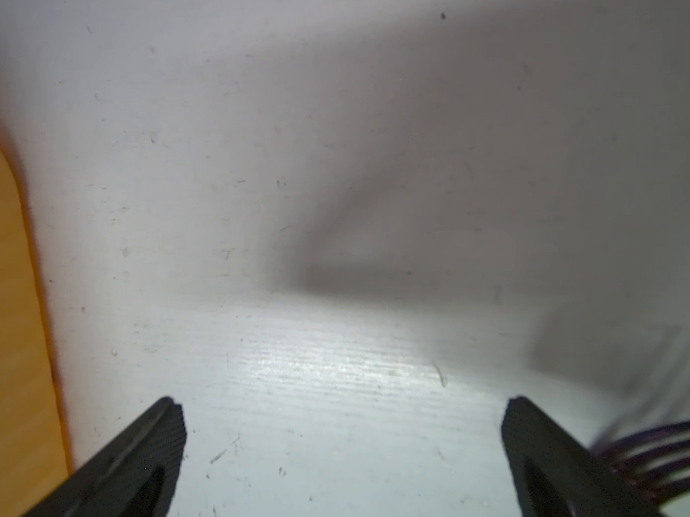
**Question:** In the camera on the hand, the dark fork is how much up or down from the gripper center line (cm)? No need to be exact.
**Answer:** From the hand camera's perspective, the dark fork is offset from the gripper centerline by 2cm down.

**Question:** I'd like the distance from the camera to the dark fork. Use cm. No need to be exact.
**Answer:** Along the camera's viewing axis, the dark fork is 10cm out.

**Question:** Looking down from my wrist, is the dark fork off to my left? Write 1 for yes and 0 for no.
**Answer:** 0

